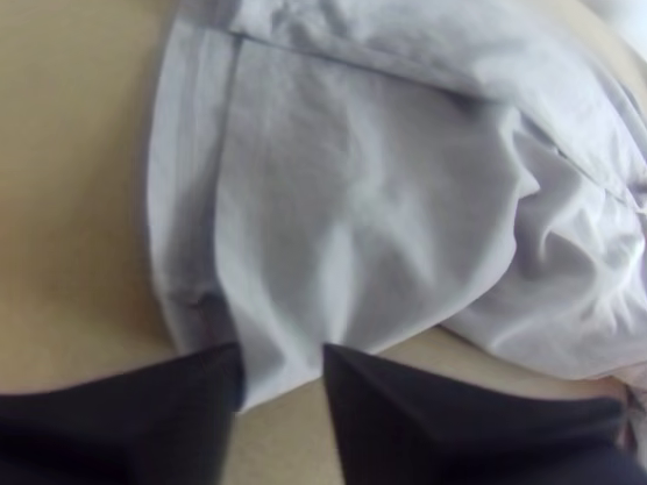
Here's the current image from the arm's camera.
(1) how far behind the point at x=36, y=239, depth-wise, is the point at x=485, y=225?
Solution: about 4.4 cm
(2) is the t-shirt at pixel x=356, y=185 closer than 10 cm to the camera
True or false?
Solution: false
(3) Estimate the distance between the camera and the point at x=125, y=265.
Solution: about 13.3 cm
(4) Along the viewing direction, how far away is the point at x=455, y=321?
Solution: about 18.0 cm
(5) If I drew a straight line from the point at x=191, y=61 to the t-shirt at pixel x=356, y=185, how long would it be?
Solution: about 9.4 cm
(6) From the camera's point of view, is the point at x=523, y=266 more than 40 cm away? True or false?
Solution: false
